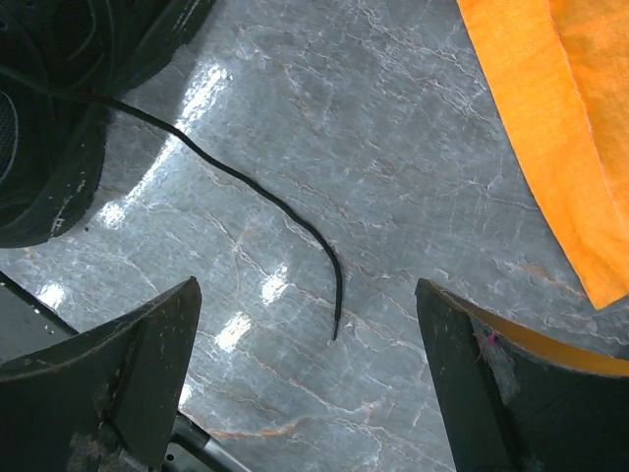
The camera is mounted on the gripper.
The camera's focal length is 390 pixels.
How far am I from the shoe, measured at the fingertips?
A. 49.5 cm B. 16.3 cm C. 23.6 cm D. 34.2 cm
B
